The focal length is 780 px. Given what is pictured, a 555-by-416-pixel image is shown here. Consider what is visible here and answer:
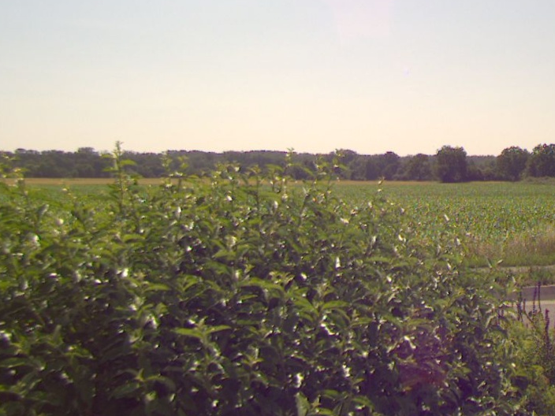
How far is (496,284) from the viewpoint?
9.53m

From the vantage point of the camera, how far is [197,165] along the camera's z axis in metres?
2.86

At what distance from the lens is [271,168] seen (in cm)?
262

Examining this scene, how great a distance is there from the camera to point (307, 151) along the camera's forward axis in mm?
2823

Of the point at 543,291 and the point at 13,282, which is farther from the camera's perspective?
the point at 13,282

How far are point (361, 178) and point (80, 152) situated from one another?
91cm

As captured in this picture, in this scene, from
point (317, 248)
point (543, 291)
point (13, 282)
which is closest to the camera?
point (317, 248)

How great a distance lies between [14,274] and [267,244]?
10.7 m

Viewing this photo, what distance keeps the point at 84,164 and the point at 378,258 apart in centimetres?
102

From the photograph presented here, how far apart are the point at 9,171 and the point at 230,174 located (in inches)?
24.4

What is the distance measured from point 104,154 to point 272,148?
55 cm

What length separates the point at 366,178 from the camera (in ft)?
8.79

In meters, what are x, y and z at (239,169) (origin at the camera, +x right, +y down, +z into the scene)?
(-0.12, -0.12, 2.53)

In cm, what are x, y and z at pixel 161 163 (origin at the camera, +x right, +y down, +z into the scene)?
(-36, -14, 258)

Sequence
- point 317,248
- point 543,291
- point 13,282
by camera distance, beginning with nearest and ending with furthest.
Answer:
1. point 317,248
2. point 543,291
3. point 13,282

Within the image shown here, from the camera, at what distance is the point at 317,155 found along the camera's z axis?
2722 mm

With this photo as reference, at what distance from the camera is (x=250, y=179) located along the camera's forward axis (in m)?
2.54

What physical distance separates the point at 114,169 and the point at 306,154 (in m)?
0.90

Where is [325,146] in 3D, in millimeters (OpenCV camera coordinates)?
(169, -204, 2671)

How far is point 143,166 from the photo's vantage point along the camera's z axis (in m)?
2.74

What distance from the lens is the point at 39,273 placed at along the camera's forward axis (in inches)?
492
